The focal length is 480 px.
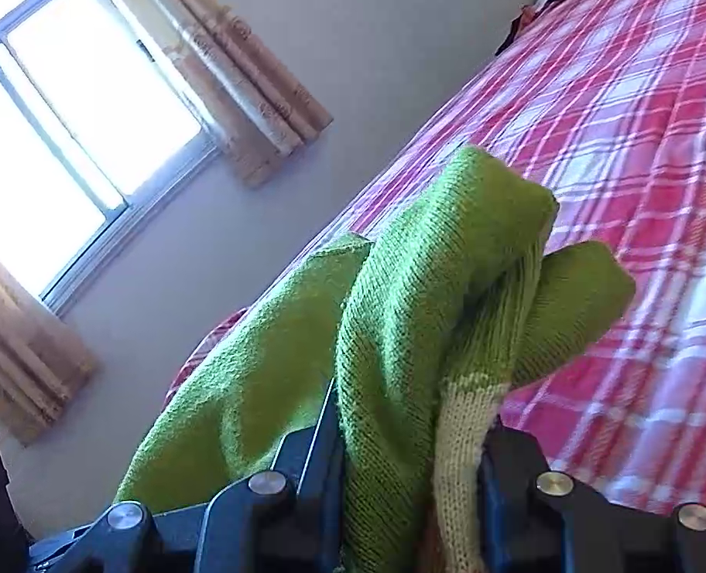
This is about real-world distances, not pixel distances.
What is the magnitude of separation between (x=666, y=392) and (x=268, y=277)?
155.9 centimetres

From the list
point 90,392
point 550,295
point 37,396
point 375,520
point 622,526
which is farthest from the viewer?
point 90,392

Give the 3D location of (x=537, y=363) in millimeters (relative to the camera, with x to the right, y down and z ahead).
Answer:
(45, 19, 109)

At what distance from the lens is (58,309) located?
1354mm

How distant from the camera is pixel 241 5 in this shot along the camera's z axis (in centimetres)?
153.8

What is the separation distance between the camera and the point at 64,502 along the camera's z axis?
4.292 feet

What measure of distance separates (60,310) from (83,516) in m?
0.718

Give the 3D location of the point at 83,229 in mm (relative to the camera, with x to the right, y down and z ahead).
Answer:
(-952, -189, 1467)

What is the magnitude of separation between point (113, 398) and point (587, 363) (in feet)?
5.070

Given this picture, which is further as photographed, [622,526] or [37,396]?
[37,396]

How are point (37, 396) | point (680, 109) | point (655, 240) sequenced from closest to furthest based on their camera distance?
1. point (655, 240)
2. point (680, 109)
3. point (37, 396)

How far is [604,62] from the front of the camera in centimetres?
56.8

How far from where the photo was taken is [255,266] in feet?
5.454

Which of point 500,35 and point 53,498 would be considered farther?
point 500,35

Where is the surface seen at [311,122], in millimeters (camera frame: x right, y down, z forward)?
(-155, -579, 1617)

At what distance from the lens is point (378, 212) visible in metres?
0.740

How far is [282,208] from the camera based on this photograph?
168.8cm

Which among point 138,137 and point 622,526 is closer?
point 622,526

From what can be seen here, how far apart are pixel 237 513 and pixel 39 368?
4.956 feet

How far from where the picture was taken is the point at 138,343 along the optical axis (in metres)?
1.477

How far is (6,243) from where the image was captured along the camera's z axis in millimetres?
1333

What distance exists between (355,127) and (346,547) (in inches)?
71.19
